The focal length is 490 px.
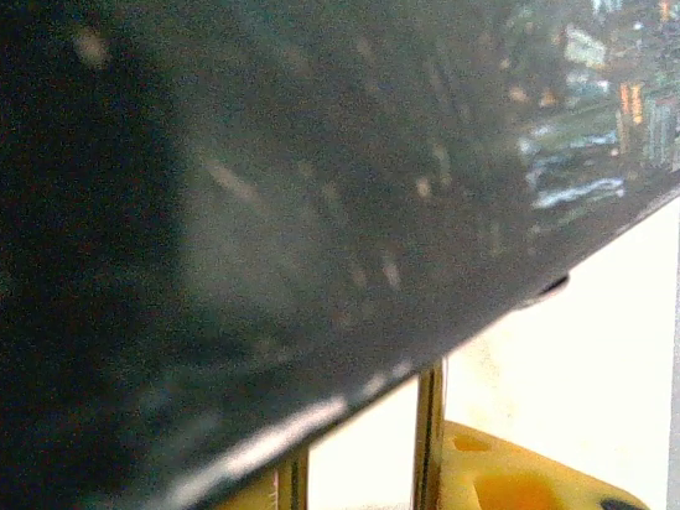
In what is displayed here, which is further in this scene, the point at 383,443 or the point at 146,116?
the point at 383,443

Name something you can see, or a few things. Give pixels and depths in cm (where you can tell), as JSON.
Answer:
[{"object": "dark box", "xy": [273, 188]}, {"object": "shackle", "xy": [426, 462], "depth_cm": 7.6}]

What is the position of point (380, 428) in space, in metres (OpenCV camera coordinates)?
(0.013, 0.055, 0.152)

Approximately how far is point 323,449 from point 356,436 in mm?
13

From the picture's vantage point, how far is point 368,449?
0.484 feet

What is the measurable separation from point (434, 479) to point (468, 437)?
14mm

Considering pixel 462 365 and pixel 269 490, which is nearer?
pixel 269 490

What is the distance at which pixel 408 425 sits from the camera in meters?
0.162

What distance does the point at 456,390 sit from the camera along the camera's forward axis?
18.4cm

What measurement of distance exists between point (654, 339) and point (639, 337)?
0.049 m

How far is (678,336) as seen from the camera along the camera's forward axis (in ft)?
1.774

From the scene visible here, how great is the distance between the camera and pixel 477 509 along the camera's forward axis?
0.061 metres

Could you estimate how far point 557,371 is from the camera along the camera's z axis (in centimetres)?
25.8

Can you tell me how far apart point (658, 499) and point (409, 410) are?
39.7 centimetres

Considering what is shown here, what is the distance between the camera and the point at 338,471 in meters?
0.139

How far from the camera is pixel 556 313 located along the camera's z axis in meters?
0.258

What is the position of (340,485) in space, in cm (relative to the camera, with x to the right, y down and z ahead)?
(0.0, 6.7, 13.9)

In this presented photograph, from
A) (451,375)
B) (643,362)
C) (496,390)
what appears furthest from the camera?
(643,362)
